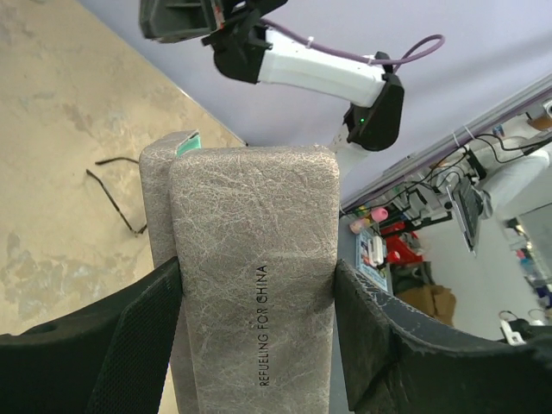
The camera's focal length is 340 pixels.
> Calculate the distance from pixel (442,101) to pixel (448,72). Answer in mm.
74
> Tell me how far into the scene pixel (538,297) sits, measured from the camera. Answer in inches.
101.1
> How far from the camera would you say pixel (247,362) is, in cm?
14.9
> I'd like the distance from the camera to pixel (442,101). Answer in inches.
32.9
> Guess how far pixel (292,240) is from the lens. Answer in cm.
12.9
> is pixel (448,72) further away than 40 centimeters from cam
yes
